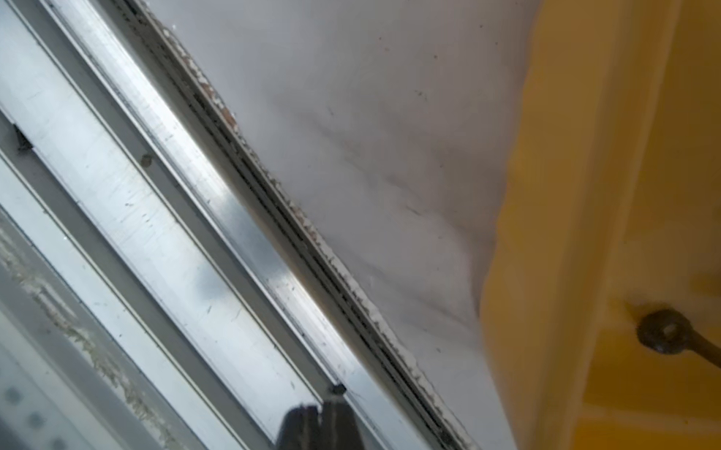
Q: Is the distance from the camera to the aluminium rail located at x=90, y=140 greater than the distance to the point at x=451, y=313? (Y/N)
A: N
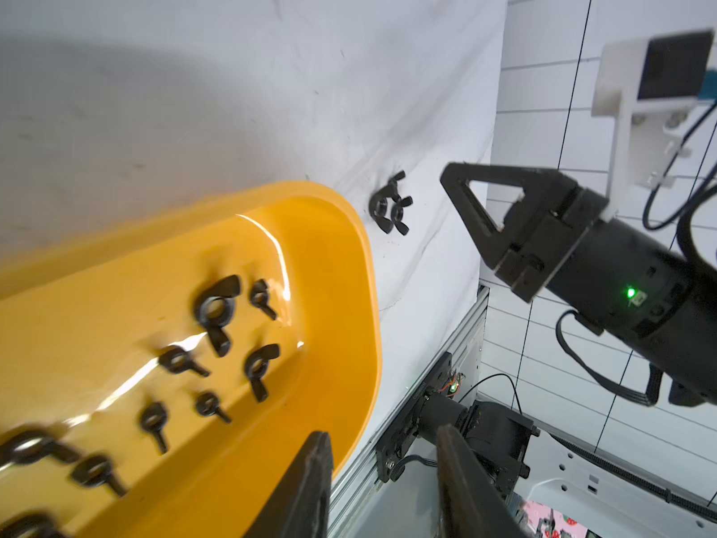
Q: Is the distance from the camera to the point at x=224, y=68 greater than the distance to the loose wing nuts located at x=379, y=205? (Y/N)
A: N
